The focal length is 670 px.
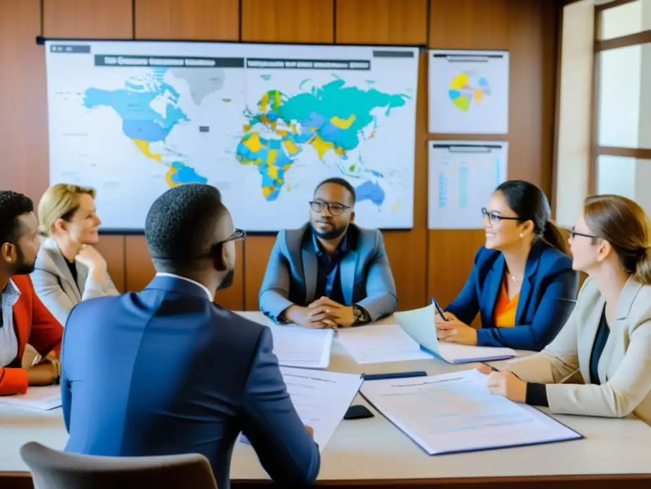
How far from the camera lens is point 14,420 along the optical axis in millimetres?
1752

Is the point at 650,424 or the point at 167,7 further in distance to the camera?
the point at 167,7

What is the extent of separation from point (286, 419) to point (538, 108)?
3.81m

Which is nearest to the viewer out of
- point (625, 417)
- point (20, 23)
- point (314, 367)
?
point (625, 417)

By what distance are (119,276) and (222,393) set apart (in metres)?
3.28

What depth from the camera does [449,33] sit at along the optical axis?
4434 millimetres

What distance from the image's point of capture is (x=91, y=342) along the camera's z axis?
4.45 ft

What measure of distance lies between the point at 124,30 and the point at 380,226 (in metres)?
2.05

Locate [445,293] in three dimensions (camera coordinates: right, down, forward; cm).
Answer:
(83, 33, 462)

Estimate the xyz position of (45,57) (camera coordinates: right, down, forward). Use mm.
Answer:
(-1750, -1166, 4203)

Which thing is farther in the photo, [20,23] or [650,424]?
[20,23]

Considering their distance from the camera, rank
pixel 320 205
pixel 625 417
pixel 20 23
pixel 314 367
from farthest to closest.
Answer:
pixel 20 23, pixel 320 205, pixel 314 367, pixel 625 417

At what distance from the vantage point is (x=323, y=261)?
325cm

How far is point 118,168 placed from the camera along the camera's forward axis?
4.30 metres

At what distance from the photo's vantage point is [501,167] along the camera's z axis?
4.56 metres

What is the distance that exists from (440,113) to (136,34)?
201 cm

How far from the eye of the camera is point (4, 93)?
421 centimetres

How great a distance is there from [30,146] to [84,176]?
376 millimetres

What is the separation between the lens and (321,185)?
129 inches

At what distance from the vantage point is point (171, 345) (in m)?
1.29

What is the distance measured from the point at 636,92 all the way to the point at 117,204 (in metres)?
3.26

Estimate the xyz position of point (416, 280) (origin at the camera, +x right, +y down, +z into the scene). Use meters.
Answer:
(0.62, 0.24, 4.57)

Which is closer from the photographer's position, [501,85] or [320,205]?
[320,205]
